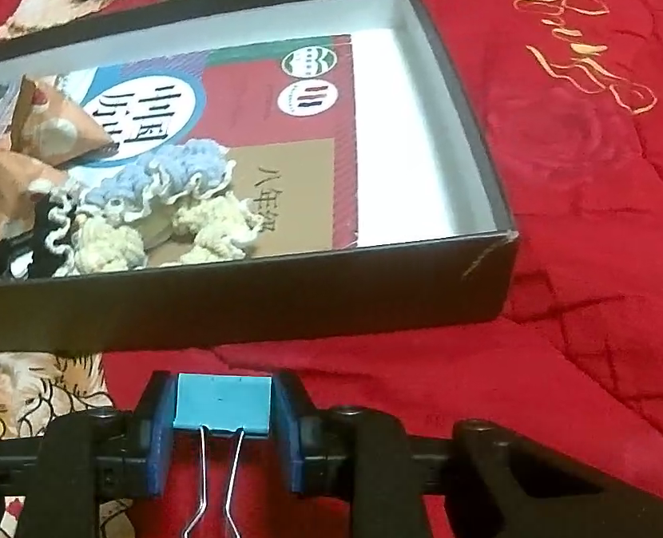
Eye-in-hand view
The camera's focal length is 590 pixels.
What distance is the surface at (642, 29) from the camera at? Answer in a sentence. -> The range from the camera to the surface at (642, 29) is 12.4 inches.
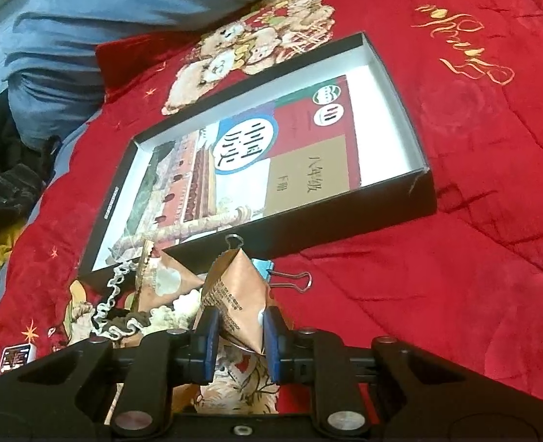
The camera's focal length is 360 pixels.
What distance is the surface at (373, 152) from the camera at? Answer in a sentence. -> The range from the camera to the surface at (373, 152) is 10.8 inches.
